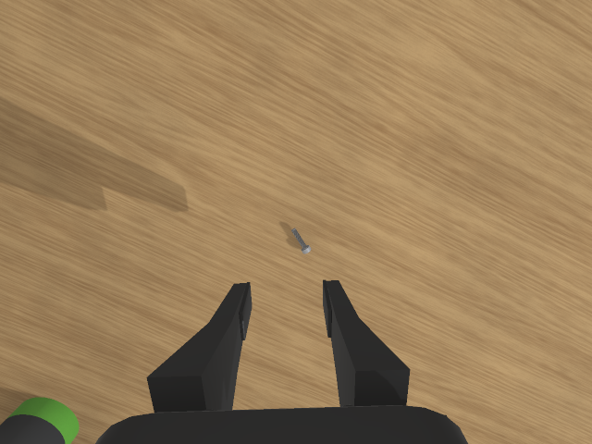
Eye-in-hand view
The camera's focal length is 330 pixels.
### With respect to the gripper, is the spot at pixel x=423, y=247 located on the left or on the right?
Right.

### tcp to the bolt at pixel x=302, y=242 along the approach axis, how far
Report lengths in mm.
38 millimeters.

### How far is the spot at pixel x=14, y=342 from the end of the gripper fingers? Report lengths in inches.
8.3 inches.

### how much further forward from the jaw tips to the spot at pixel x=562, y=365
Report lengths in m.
0.034 meters.

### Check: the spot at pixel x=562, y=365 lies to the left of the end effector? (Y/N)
N.

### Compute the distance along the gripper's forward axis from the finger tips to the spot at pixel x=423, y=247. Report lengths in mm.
39 millimeters.

